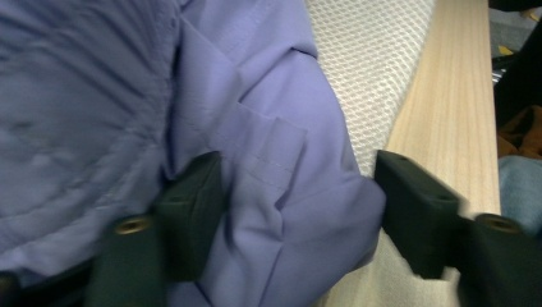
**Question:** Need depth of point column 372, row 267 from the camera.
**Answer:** approximately 11.3 cm

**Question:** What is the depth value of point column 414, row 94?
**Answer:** approximately 15.6 cm

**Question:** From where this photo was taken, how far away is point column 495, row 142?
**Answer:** approximately 14.8 cm

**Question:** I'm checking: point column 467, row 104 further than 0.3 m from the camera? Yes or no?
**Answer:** no

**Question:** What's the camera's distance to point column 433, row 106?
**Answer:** approximately 15.3 cm

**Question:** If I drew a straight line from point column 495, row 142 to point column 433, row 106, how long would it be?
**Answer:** approximately 3.6 cm

